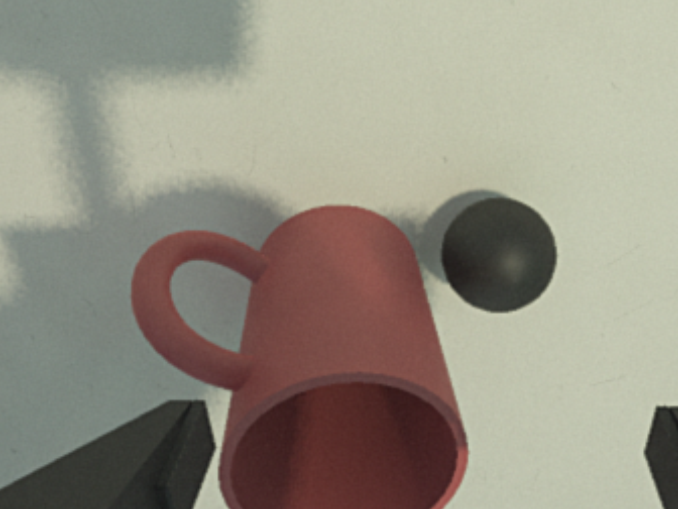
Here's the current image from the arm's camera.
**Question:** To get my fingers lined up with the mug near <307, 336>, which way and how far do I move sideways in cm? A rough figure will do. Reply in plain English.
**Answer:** The off-center distance of the mug near <307, 336> from the gripper centerline is 3cm left.

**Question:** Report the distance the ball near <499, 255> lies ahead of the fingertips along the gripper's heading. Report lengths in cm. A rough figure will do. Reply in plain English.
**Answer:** For the fingertips to be even with the ball near <499, 255>, the arm must advance 10cm.

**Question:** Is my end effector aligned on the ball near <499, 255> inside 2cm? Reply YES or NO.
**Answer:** NO

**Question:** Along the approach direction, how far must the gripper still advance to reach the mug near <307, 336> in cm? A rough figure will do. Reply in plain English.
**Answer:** The approach depth from the fingertips to the mug near <307, 336> is about 5cm.

